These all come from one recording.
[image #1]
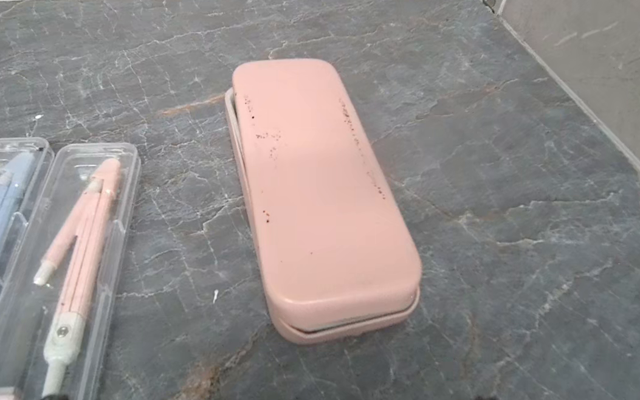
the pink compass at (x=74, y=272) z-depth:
0.18 m
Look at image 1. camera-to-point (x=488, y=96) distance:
0.31 m
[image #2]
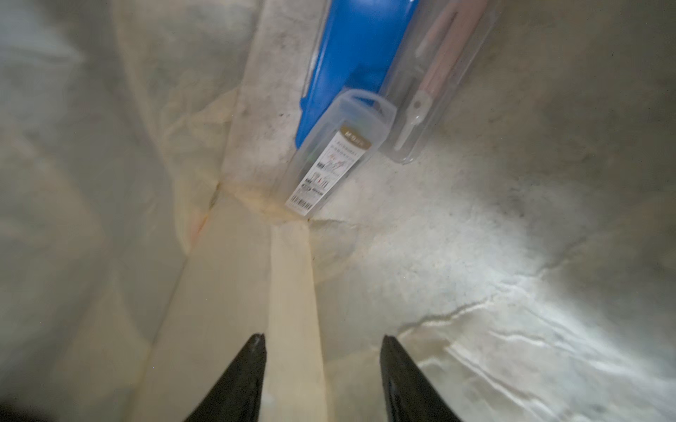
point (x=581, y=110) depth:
0.13 m
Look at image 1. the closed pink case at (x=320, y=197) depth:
0.20 m
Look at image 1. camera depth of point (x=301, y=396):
0.17 m
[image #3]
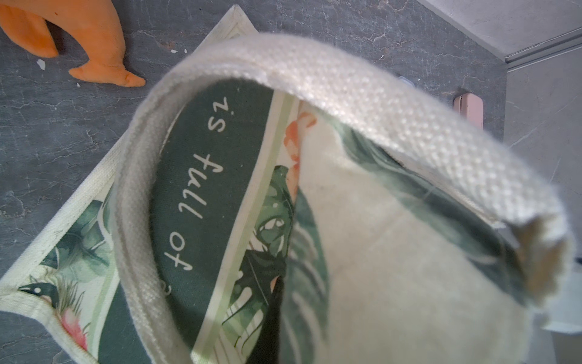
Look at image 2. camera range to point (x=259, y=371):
0.09 m
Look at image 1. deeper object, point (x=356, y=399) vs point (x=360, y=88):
Point (x=360, y=88)
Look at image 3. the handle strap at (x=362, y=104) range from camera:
0.06 m
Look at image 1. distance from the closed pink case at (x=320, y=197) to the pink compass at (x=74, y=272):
0.12 m
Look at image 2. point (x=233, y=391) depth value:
0.06 m
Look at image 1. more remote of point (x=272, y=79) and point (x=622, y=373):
Point (x=272, y=79)
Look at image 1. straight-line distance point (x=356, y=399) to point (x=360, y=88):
0.20 m
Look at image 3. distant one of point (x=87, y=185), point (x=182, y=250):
Point (x=87, y=185)
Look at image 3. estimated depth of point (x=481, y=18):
0.51 m
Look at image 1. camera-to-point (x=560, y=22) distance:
0.37 m
